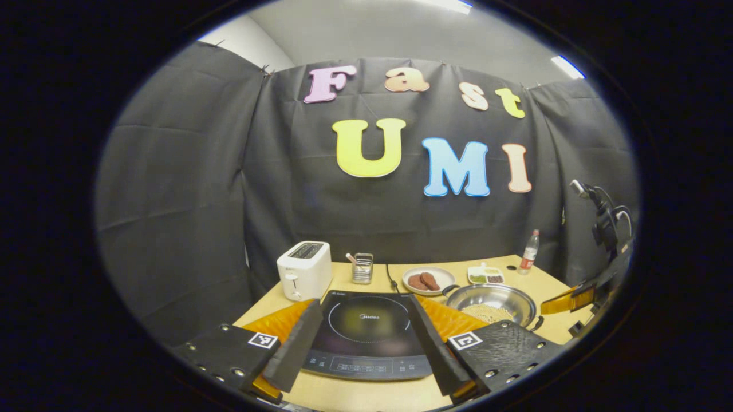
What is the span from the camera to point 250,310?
42.1cm

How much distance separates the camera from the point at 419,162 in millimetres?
829

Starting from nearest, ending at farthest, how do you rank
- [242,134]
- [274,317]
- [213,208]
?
[274,317]
[213,208]
[242,134]

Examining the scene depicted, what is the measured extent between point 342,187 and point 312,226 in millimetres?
265

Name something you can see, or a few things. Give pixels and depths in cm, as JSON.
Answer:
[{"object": "pot", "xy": [492, 303], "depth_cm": 43.3}, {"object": "cooktop", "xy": [369, 329], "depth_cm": 35.9}]

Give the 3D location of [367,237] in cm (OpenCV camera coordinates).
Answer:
(0.7, 16.1, 87.9)

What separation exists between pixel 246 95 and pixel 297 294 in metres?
1.179

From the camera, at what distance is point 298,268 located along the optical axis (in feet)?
1.617

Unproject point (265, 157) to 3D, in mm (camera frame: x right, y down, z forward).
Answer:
(-524, -304, 823)

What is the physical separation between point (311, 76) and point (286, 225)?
3.338 ft

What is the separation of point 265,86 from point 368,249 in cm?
128.5

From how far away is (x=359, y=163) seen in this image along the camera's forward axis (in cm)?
83.0

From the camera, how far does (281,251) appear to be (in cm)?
89.2

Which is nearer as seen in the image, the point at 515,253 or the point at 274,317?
the point at 274,317

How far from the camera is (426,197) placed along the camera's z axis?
0.845 metres

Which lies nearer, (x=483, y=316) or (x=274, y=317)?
(x=274, y=317)

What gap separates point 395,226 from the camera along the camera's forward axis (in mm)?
867

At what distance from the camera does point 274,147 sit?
81.7 cm
